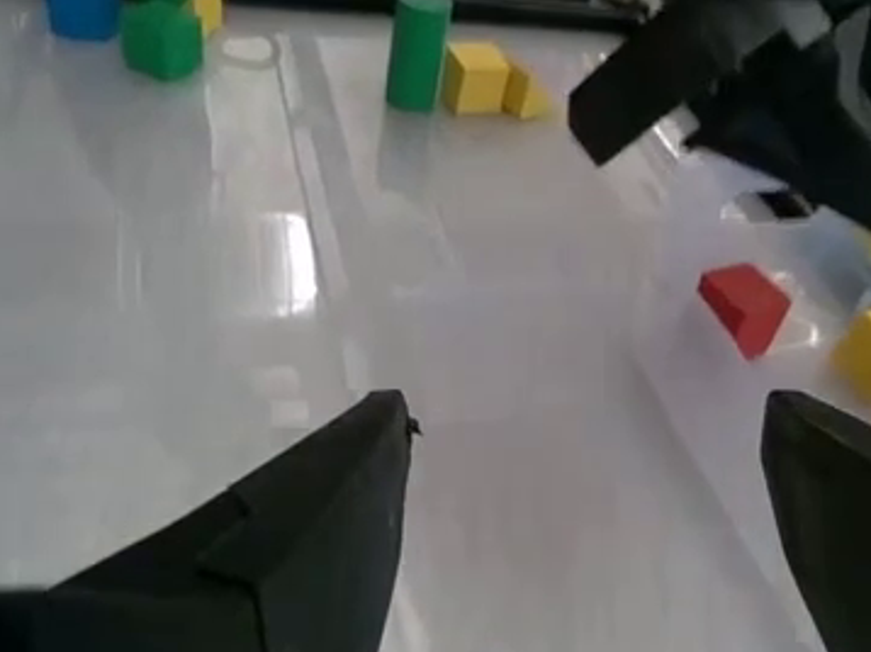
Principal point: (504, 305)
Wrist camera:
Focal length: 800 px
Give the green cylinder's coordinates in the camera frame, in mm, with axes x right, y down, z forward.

[-46, -150, 442]

